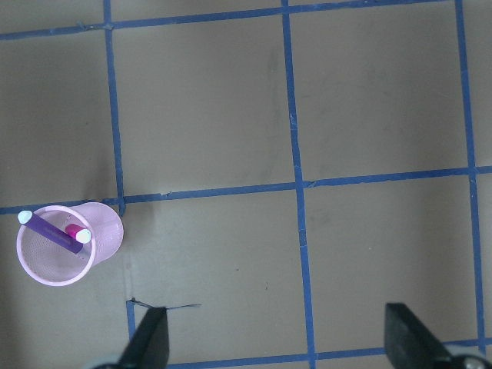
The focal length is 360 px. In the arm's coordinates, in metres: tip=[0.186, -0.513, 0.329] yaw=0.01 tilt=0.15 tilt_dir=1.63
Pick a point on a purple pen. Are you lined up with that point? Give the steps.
Purple pen: at (28, 218)
Where the gripper would land: (259, 236)
Gap right in the image ≈ -0.247 m
Gap up in the image ≈ 0.035 m
Image right, in the arm's axes = (cos(yaw), sin(yaw)) = (cos(0.01), sin(0.01)) = (1.000, 0.010)
Image up, in the arm's axes = (-sin(yaw), cos(yaw)) = (-0.010, 1.000)
Move = gap right × image right + gap up × image up = -0.247 × (1.000, 0.010) + 0.035 × (-0.010, 1.000) = (-0.247, 0.033) m
Target = tip + move = (0.186, -0.513) + (-0.247, 0.033) = (-0.061, -0.480) m
Distance to move = √((-0.247)² + 0.033²) = 0.249 m
Lined up (within 0.02 m)? 0.249 ≥ 0.02, so no
